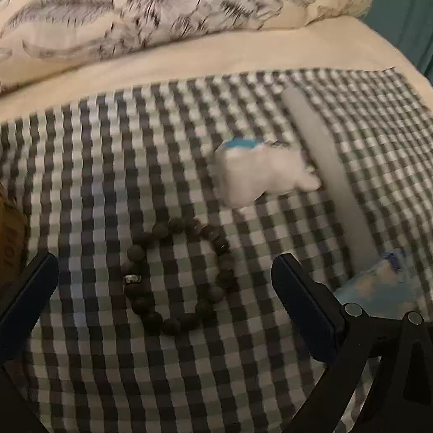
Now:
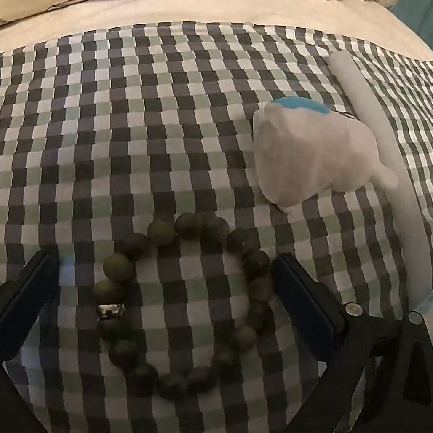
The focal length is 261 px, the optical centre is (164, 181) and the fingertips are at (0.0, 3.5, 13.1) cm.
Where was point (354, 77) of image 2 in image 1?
[299, 108]
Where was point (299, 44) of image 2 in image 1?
[258, 86]
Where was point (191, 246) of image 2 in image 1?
[180, 238]
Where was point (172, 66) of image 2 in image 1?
[162, 119]
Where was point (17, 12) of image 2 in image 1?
[39, 74]
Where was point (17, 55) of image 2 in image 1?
[48, 115]
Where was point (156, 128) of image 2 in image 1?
[154, 166]
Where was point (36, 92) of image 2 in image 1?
[69, 145]
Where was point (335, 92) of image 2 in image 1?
[284, 122]
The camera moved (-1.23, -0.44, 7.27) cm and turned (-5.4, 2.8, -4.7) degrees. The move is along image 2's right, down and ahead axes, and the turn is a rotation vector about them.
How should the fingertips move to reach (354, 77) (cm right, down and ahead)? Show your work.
Same point in image 1: (299, 108)
Lens distortion: too large to triangulate
Depth ≈ 14.1 cm
Right of the camera ≈ 13.9 cm
Down from the camera ≈ -7.6 cm
From the fingertips = (right, down, depth) - fingertips = (13.9, -7.6, 14.1) - (0.0, 3.5, 13.1) = (13.9, -11.1, 1.0) cm
Would closing now pinch that exact spot? no
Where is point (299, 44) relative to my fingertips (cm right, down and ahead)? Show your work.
Same point in image 1: (258, 86)
Lens distortion: too large to triangulate
Depth ≈ 16.2 cm
Right of the camera ≈ 10.5 cm
Down from the camera ≈ -10.7 cm
From the fingertips = (right, down, depth) - fingertips = (10.5, -10.7, 16.2) - (0.0, 3.5, 13.1) = (10.5, -14.2, 3.1) cm
Would closing now pinch that exact spot? no
